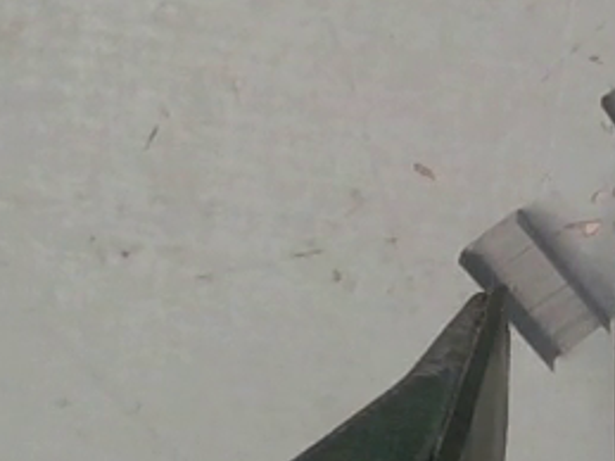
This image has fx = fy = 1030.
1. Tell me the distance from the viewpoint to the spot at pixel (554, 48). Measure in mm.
162
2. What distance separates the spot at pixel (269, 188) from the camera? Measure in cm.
18.4
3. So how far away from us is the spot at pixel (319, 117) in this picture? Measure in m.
0.177
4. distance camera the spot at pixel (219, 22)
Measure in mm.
176
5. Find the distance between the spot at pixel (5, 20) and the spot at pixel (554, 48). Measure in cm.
9.1
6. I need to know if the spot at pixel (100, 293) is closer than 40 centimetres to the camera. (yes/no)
yes
